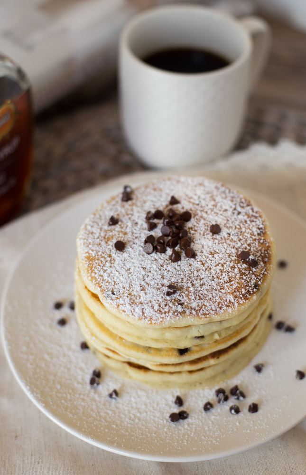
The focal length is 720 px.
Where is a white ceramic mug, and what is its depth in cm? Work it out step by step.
Pixel: (183, 97)
Opposite edges: (152, 165), (218, 11)
Apparent size = sqrt((218 - 152)^2 + (165 - 11)^2) = 168 px
Physical size ≈ 10.9 cm
Depth = focal length * physical size / apparent size = 720 * 10.9 / 168 = 46.7 cm
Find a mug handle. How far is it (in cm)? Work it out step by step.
Pixel: (258, 44)
Opposite edges: (253, 87), (256, 17)
Apparent size = sqrt((256 - 253)^2 + (87 - 17)^2) = 70 px
Physical size ≈ 4.8 cm
Depth = focal length * physical size / apparent size = 720 * 4.8 / 70 = 49.4 cm
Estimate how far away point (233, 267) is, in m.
0.356
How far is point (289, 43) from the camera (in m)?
0.628
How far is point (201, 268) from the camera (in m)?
0.356
